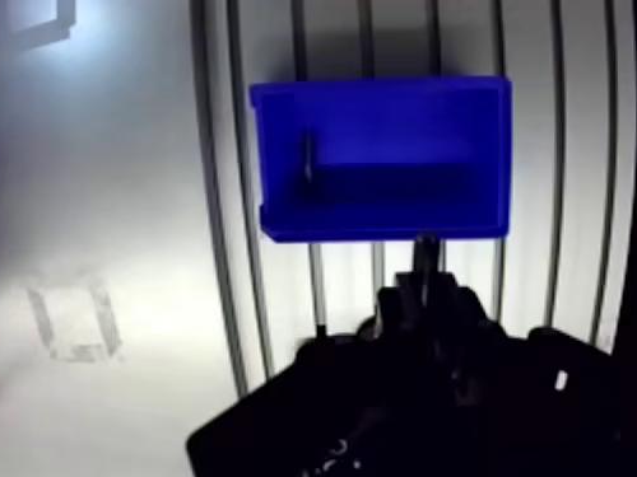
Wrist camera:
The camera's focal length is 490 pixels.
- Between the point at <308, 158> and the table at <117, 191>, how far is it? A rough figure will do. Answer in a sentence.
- From the table at <117, 191> to the point at <308, 158> it is 0.16 meters.
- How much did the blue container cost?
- The photo doesn't show the price of the blue container, so I can't tell.
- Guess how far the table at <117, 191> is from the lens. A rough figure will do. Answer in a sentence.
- The depth of the table at <117, 191> is 0.38 meters.
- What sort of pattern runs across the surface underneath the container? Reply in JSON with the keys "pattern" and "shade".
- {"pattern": "long parallel lines", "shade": "dark"}
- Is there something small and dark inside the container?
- Yes, a thin dark object.
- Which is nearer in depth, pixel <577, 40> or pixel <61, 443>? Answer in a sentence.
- Comparing pixel <577, 40> and pixel <61, 443>, the smaller distance from the camera belongs to pixel <577, 40>.
